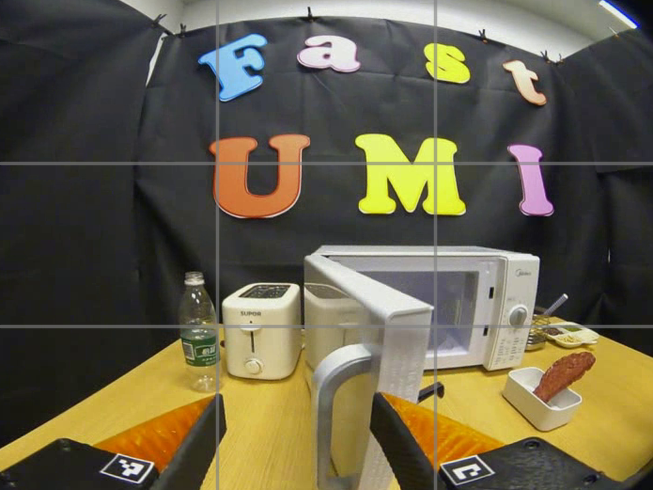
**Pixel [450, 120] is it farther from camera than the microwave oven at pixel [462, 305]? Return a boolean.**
True

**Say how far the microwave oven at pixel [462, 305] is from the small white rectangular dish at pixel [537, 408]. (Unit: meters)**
0.256 m.

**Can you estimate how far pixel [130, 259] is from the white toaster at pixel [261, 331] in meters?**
0.567 m.

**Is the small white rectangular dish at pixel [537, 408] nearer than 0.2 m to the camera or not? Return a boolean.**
False

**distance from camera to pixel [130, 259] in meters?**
0.744 m.

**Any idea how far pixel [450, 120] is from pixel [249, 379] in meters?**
1.022 m.

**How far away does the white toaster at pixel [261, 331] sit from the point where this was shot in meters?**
0.452 m.

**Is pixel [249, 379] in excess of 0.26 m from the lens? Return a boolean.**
True

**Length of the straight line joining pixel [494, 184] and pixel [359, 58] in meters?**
0.675 m.

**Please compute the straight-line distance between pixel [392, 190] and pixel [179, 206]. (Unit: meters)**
0.631 m.

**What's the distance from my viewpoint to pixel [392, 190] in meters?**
0.875 m.

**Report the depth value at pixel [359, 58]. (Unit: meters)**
0.881 m.

